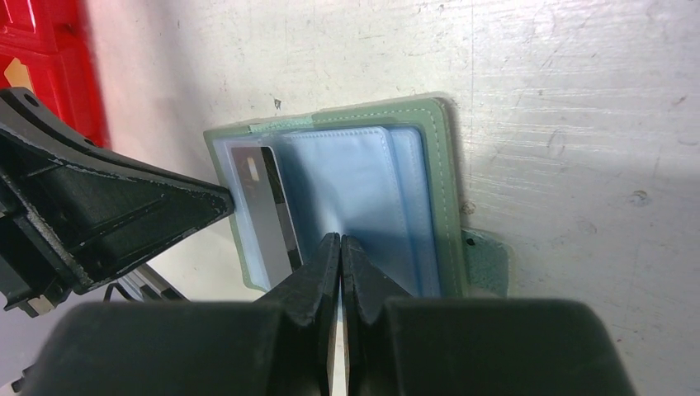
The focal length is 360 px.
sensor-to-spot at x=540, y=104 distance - 8.9 cm
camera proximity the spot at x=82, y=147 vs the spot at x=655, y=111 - the spot at x=655, y=111
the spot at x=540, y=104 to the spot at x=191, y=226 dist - 18.1 cm
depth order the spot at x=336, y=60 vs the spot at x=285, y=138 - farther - the spot at x=285, y=138
